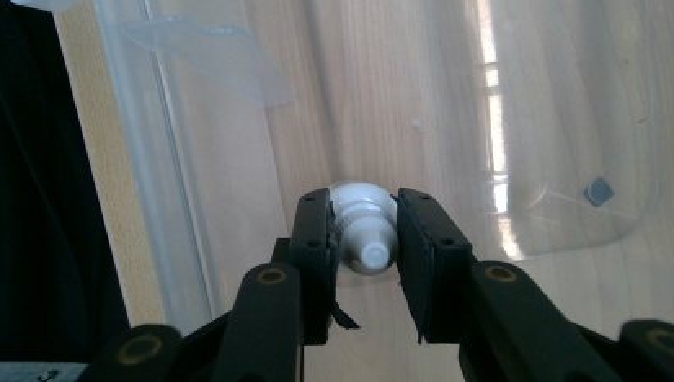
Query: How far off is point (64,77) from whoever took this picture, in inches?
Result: 7.5
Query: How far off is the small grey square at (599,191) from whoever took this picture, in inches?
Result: 6.5
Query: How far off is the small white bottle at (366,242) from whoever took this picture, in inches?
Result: 3.5
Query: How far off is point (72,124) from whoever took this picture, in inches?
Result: 7.7
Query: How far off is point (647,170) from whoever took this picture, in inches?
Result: 6.5
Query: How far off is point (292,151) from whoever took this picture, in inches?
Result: 6.5
